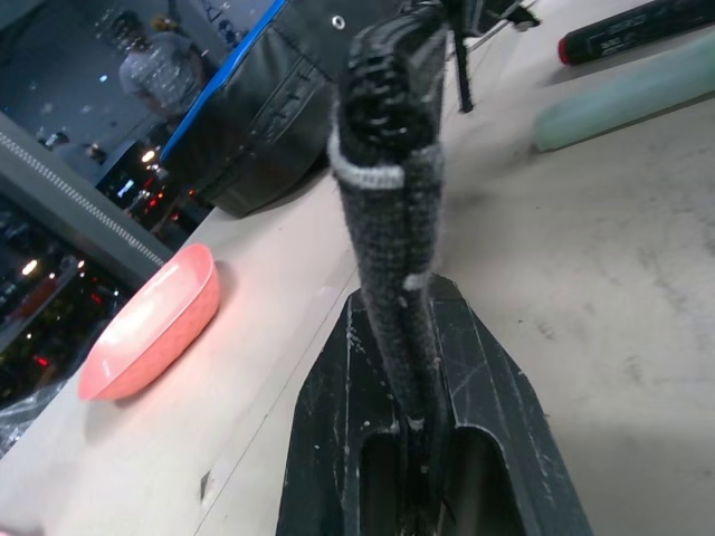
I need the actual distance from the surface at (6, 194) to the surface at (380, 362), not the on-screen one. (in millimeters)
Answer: 819 mm
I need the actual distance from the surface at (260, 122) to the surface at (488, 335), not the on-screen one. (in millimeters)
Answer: 359 mm
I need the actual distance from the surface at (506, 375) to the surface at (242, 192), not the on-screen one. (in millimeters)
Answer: 431 mm
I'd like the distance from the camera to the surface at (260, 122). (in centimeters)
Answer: 38.5 cm
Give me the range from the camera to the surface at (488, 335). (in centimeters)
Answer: 7.2 cm
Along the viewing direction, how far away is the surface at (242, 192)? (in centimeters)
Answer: 46.1 cm
